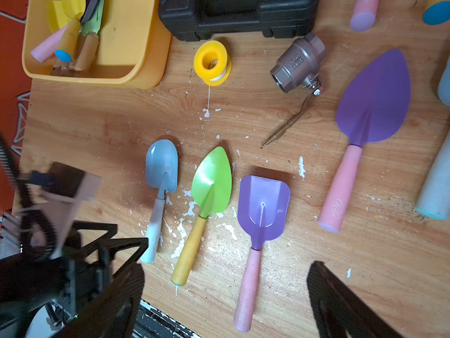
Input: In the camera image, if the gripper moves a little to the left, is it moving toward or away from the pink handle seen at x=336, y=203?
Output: Away from
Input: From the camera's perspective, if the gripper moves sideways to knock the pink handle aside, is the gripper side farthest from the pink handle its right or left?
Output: Left
